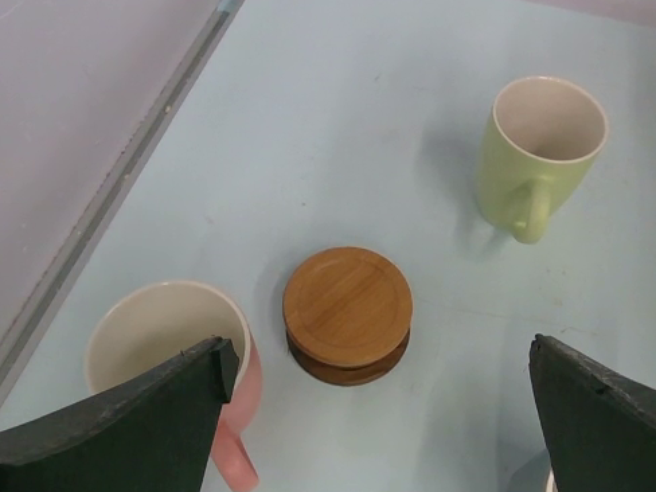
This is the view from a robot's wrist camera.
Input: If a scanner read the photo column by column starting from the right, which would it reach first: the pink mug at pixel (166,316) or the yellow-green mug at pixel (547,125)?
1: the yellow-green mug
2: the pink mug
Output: 1
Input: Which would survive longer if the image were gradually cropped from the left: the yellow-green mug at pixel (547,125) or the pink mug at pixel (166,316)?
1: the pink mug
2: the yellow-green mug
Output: 2
